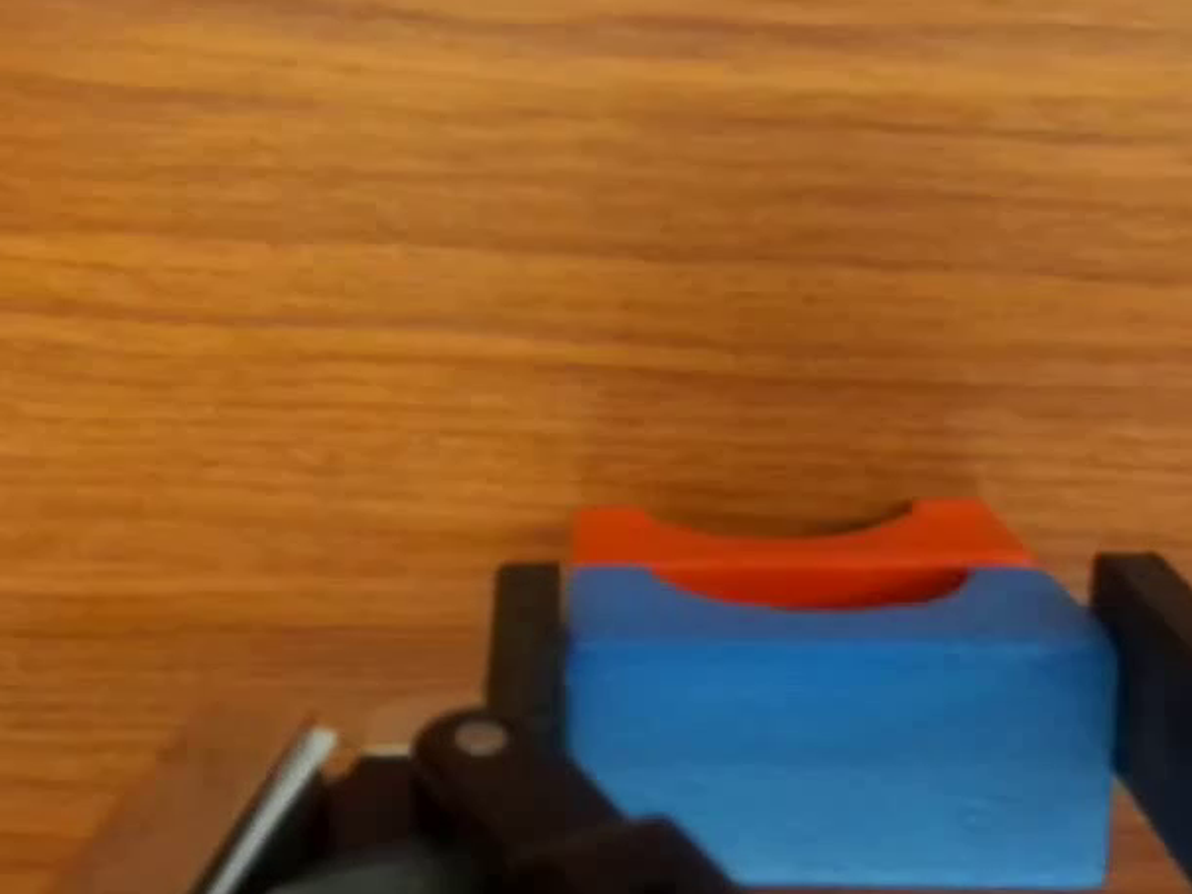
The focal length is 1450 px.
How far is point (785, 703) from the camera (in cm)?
15.6
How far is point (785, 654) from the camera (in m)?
0.156
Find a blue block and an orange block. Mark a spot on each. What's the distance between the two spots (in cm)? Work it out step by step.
Blue block: pixel (863, 743), depth ≈ 15.6 cm
Orange block: pixel (899, 562), depth ≈ 18.2 cm
Difference in the image plane ≈ 2.0 cm
Depth difference = 18.2 - 15.6 = 2.6 cm
Distance = sqrt(difference in the image plane^2 + depth difference^2) = sqrt(2.0^2 + 2.6^2) = 3.3 cm
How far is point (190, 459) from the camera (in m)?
0.224
